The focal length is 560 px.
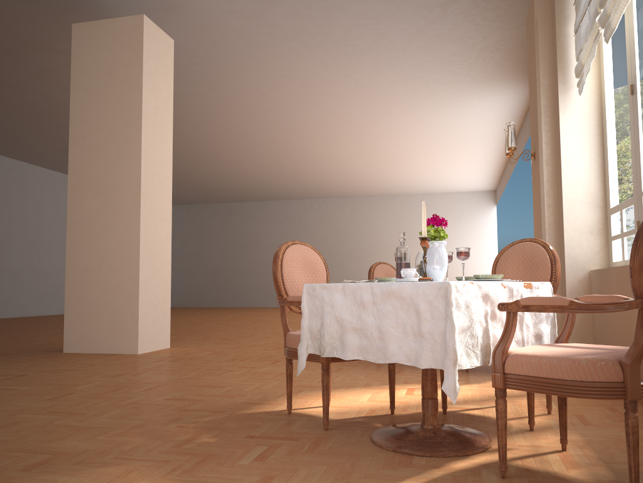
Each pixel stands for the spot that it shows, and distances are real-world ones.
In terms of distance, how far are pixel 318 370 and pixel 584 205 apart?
2.71m

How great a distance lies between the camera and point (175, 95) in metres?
9.59

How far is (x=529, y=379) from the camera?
6.07 ft

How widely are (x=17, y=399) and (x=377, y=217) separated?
17226mm

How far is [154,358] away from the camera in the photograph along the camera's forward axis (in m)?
5.35

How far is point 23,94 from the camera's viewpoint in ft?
31.2

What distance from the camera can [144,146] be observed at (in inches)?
234

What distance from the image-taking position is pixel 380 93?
957 cm

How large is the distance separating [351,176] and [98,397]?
13.7m

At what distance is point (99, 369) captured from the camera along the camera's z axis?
465 centimetres

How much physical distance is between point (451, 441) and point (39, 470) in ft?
5.17

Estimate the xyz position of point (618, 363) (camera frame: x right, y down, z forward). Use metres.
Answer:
(0.92, 0.36, 1.73)

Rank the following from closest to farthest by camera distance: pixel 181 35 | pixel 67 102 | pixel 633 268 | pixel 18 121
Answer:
pixel 633 268, pixel 181 35, pixel 67 102, pixel 18 121

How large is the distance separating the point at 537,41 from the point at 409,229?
14.6 m

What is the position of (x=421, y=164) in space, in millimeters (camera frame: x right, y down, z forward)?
(2694, -2266, 15071)

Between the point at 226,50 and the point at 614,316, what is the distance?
6058 mm

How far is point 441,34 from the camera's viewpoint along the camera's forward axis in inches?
290

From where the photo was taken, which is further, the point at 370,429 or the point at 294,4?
the point at 294,4

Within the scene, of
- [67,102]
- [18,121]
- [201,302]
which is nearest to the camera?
[67,102]

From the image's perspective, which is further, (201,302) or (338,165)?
(201,302)

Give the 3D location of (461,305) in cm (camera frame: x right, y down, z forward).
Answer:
(49, 20, 195)

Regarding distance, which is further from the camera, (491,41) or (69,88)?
(69,88)

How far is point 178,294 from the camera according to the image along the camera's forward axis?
854 inches
